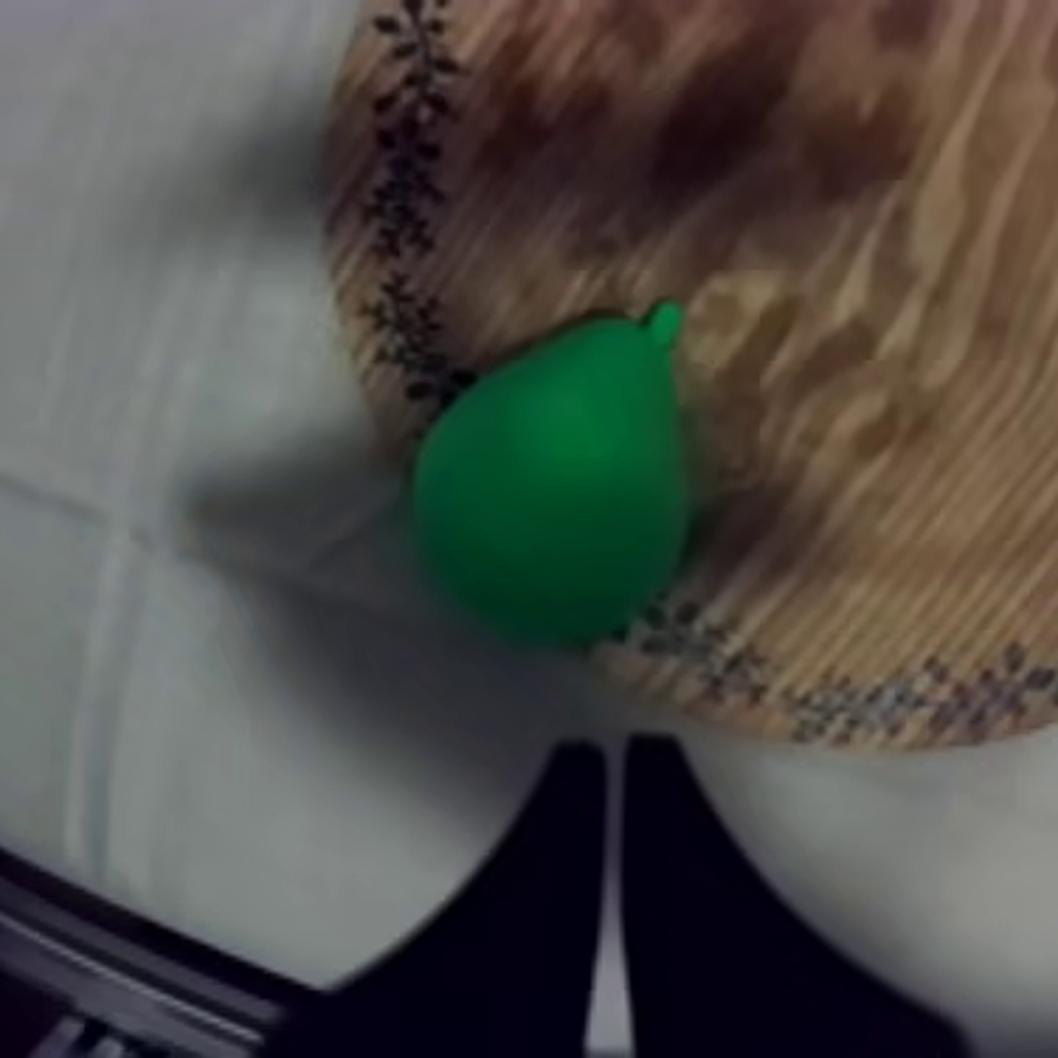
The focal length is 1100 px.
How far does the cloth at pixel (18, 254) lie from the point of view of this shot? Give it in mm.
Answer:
about 290mm
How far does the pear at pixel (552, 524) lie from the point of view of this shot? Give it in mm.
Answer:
about 238mm
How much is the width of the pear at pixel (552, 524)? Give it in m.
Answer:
about 0.065m
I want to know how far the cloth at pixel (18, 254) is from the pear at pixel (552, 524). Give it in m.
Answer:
about 0.201m
